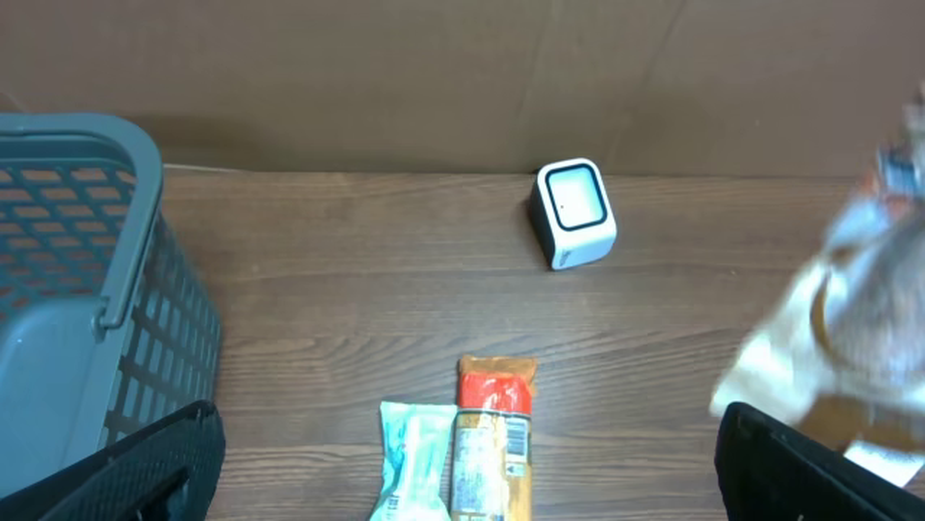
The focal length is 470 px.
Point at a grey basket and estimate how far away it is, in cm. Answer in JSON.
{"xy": [110, 330], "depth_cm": 29.8}
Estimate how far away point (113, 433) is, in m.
0.304
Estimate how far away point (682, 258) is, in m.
0.675
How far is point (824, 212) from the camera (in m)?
0.742
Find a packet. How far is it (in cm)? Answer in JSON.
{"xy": [493, 460], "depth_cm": 49.9}
